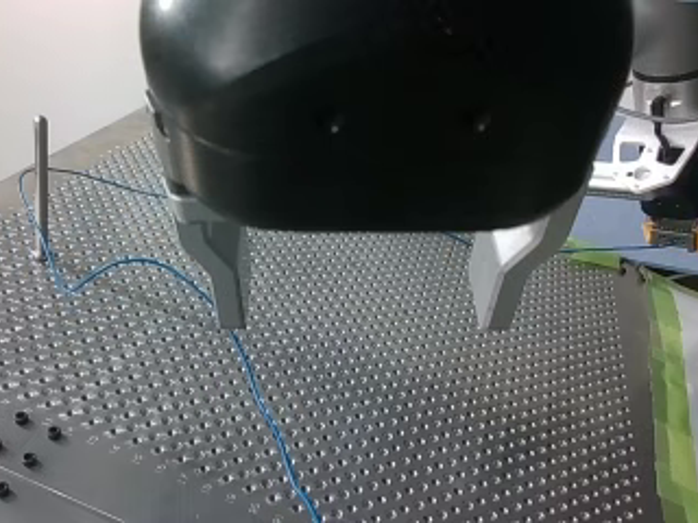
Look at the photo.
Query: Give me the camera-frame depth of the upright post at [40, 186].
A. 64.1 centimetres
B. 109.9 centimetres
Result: A
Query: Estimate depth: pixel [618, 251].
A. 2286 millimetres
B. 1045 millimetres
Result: B
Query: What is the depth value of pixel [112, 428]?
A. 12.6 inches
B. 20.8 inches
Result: B
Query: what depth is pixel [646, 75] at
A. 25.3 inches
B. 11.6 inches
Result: A
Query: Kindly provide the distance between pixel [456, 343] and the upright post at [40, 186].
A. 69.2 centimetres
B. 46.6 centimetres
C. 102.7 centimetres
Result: B
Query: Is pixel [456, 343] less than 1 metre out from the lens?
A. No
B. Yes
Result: B
